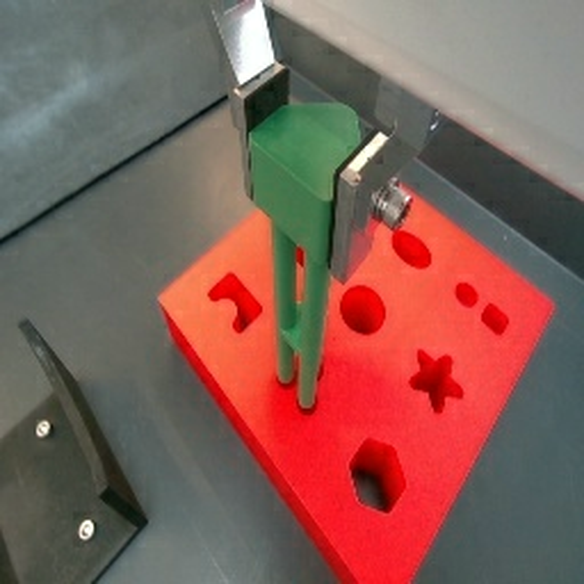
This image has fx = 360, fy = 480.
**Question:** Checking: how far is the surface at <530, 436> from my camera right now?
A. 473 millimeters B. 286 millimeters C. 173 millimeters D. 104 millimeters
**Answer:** B. 286 millimeters

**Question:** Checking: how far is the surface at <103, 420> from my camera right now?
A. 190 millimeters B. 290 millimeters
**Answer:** B. 290 millimeters

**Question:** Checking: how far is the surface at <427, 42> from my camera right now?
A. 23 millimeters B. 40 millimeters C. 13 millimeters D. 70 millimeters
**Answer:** D. 70 millimeters

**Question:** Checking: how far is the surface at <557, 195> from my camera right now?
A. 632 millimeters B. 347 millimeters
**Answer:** B. 347 millimeters

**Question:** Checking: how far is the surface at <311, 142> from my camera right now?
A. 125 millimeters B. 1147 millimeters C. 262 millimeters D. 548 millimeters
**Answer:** A. 125 millimeters

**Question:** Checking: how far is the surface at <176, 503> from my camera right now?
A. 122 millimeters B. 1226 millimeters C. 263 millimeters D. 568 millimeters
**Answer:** C. 263 millimeters

